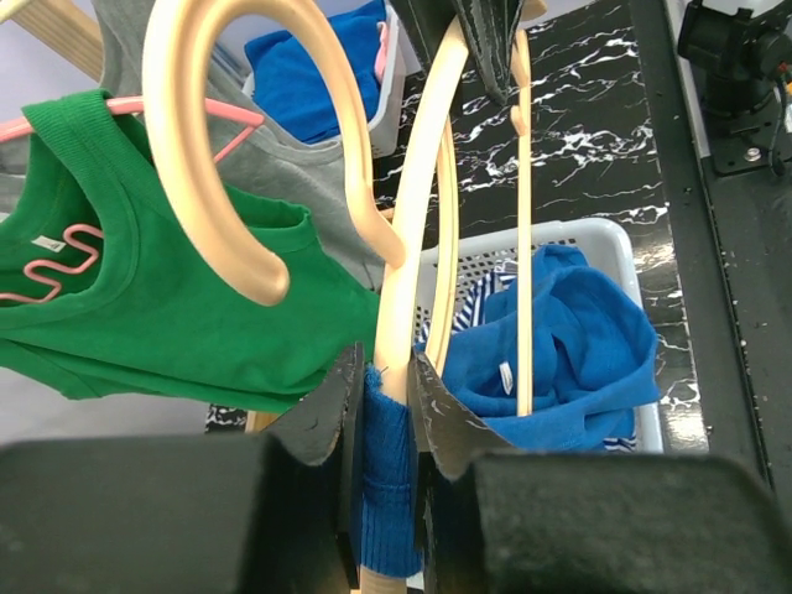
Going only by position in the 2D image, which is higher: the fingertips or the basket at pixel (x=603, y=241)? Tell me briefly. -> The basket at pixel (x=603, y=241) is higher in the 2D image.
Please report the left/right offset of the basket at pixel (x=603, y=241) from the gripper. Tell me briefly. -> Best guess: 0.202 m right.
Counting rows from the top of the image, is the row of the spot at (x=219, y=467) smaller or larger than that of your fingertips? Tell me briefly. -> The row number is larger for the spot at (x=219, y=467).
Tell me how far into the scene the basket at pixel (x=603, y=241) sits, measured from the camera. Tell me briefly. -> Approximately 0.473 m.
